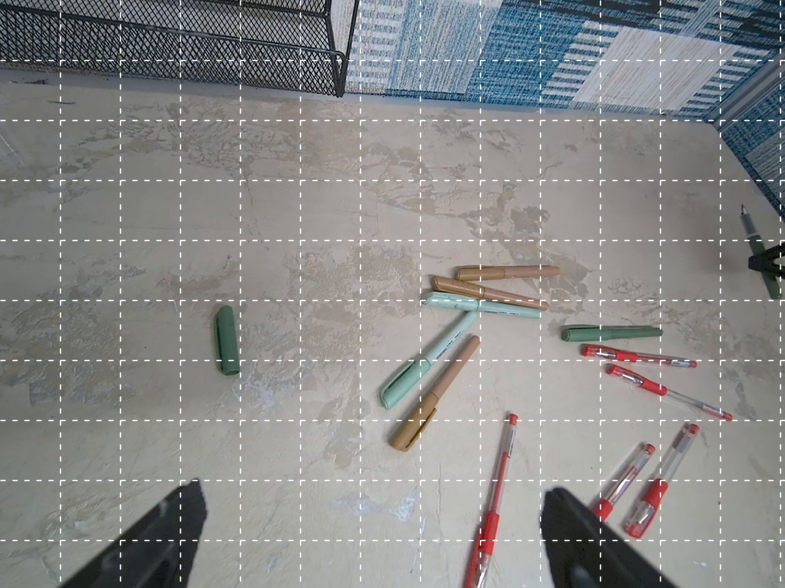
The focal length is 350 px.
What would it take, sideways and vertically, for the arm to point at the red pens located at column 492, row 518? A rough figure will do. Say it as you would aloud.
ten centimetres to the right / nineteen centimetres down

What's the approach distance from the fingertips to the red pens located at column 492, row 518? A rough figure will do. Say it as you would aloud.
thirteen centimetres

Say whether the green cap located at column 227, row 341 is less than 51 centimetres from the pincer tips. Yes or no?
yes

